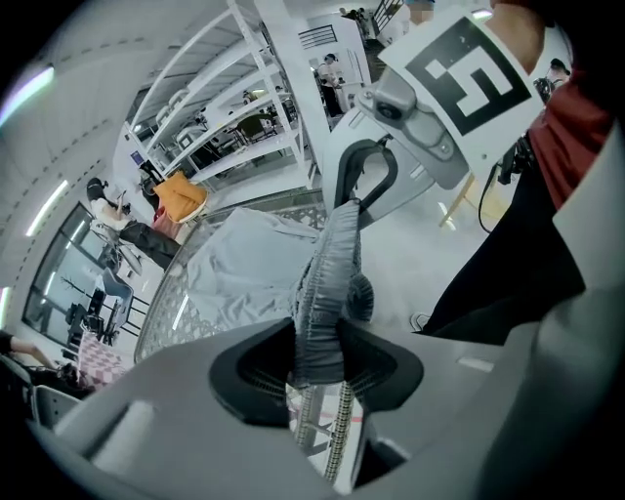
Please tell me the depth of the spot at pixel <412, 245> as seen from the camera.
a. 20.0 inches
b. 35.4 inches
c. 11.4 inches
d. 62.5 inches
b
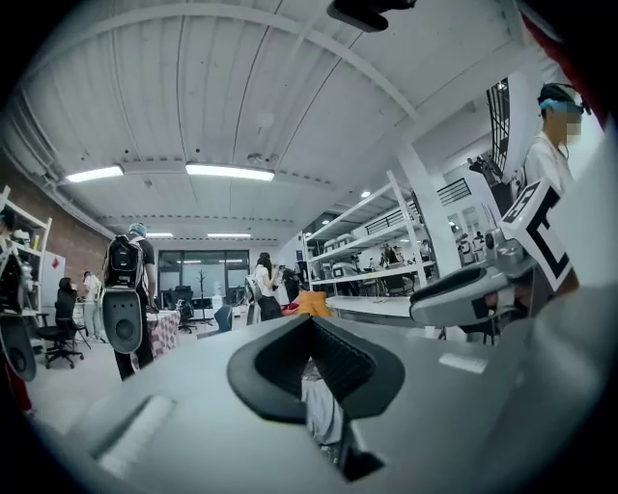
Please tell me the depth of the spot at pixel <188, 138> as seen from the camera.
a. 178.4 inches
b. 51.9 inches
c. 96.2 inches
b
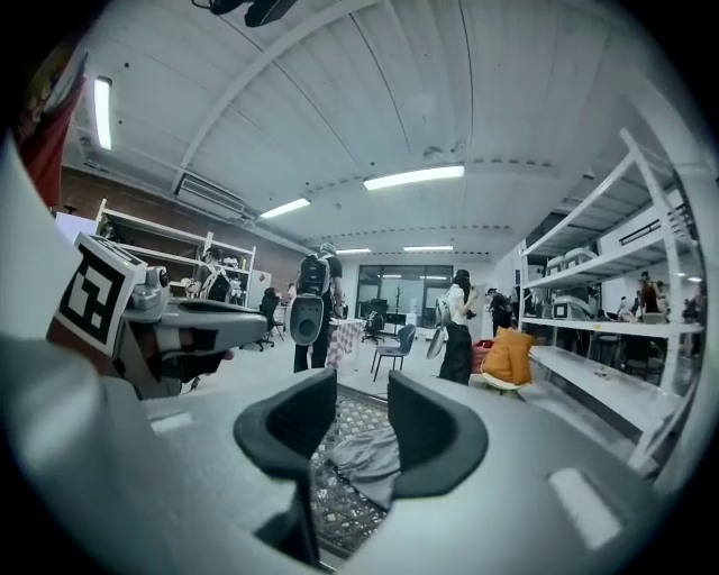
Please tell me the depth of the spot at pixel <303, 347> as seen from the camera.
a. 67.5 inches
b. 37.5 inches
a
